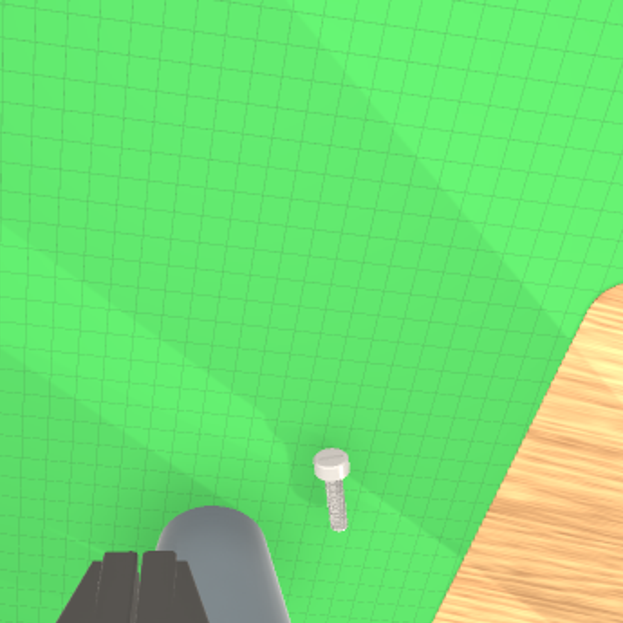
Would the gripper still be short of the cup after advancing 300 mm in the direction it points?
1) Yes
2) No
2
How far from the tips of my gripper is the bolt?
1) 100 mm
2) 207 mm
2
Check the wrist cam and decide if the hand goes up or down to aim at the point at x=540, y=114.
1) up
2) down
1
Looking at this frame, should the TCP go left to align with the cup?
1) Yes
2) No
2
